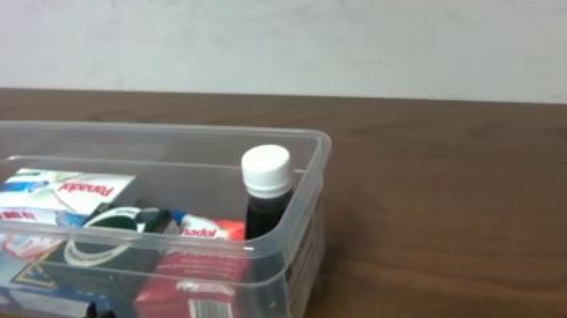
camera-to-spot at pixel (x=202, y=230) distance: 33.5 centimeters
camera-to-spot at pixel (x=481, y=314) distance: 27.2 centimeters
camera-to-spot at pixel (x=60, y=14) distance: 73.0 centimeters
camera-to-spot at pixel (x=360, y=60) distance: 58.3 centimeters
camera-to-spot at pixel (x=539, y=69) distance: 50.2 centimeters
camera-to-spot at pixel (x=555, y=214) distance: 34.4 centimeters
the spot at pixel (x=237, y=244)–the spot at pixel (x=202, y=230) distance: 10.8 centimeters
